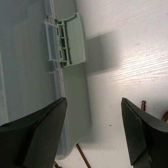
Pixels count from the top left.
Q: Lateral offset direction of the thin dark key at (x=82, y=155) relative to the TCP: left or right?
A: Left
